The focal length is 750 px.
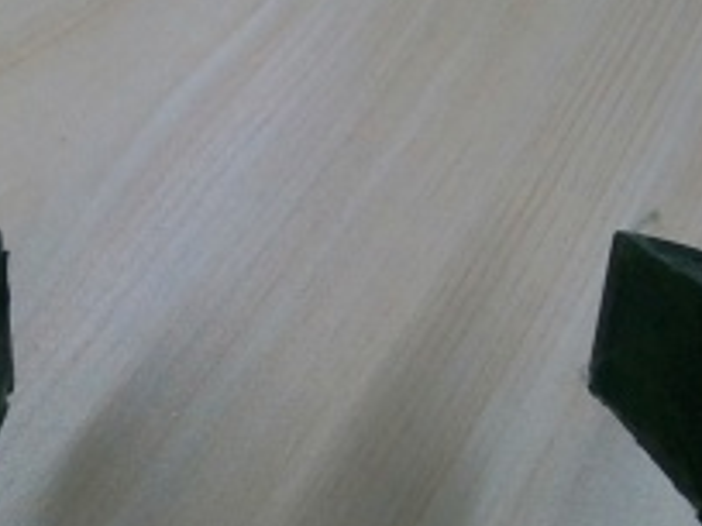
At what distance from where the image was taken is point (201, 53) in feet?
0.511

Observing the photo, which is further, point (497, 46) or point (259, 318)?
point (497, 46)

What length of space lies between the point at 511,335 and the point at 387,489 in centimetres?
3.6

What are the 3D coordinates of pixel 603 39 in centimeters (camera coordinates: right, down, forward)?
(5.6, -5.0, 17.5)

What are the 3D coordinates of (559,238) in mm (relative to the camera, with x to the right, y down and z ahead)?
(39, -5, 149)

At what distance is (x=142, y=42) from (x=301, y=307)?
69 mm

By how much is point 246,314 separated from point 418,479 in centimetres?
3.9

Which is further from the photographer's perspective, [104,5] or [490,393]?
[104,5]

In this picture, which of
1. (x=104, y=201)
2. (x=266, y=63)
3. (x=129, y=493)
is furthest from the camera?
(x=266, y=63)

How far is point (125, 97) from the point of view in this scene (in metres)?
0.148

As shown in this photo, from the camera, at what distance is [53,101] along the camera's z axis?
0.144 meters

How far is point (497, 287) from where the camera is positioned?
14.2 centimetres

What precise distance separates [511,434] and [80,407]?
7.2 cm

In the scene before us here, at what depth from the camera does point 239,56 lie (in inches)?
6.17

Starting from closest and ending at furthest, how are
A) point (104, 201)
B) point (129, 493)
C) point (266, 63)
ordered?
point (129, 493)
point (104, 201)
point (266, 63)

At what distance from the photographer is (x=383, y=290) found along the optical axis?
0.138m

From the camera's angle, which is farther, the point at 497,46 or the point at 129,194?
the point at 497,46

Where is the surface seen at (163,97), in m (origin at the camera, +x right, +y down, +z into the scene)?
(-0.039, -0.034, 0.149)

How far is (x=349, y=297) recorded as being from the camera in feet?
0.448

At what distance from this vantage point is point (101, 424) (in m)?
0.119

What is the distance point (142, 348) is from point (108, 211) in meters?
0.028

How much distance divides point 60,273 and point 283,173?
0.047 metres

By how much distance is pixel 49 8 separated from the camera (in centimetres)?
15.5
